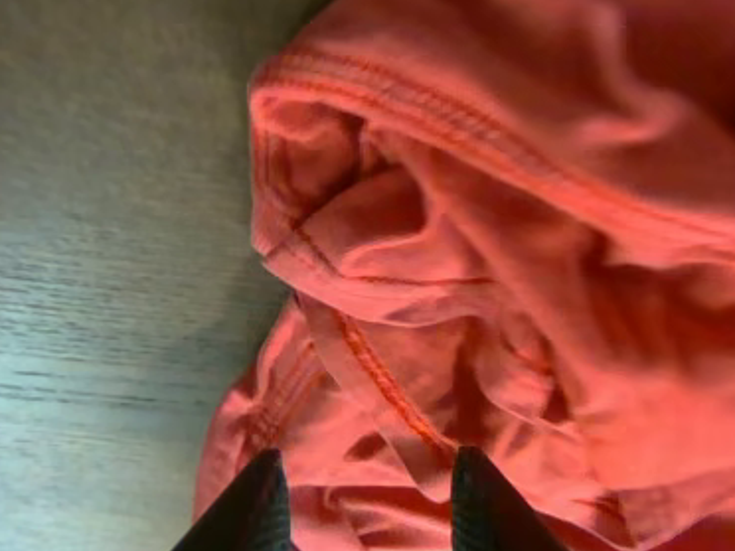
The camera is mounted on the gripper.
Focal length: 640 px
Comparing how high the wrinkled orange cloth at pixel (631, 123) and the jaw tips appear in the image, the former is higher.
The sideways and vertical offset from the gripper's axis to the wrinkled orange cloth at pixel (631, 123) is 5.0 cm right and 4.1 cm up.
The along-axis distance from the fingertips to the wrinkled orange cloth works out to 5.0 cm.
